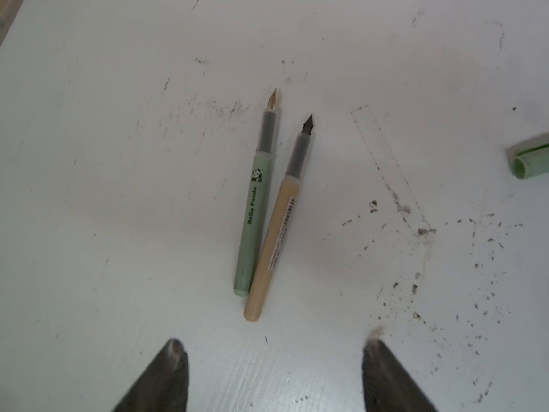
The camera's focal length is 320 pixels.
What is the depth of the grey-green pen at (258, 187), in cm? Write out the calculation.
Real size ≈ 12.8 cm
Opposite edges: (241, 295), (275, 89)
Apparent size = √((275 − 241)² + (295 − 89)²) = 209 px
Distance from the camera = focal length × real size / apparent size = 320 × 12.8 / 209 = 19.6 cm
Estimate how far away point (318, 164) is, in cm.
20.3
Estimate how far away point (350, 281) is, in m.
0.187
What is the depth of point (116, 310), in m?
0.202
